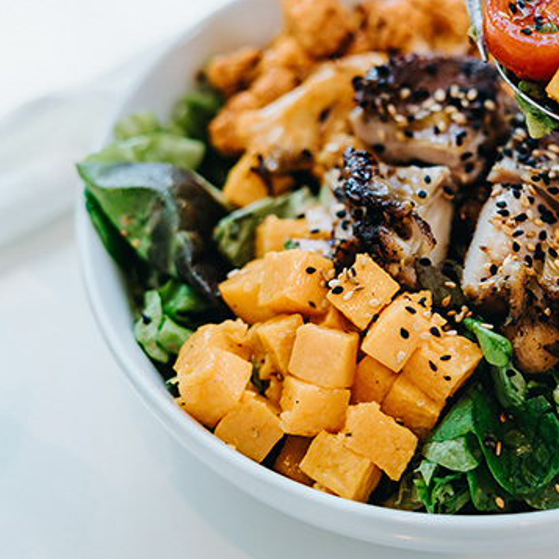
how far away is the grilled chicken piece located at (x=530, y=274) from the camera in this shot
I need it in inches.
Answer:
Close to 15.5 in.
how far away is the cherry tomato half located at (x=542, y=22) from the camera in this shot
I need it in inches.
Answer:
Close to 15.2 in.
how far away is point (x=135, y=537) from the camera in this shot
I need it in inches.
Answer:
Close to 15.2 in.
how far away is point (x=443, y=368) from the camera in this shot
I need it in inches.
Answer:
Close to 14.9 in.
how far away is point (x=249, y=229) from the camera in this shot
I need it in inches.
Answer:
Close to 17.0 in.
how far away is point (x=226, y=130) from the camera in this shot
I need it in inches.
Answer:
Close to 18.2 in.
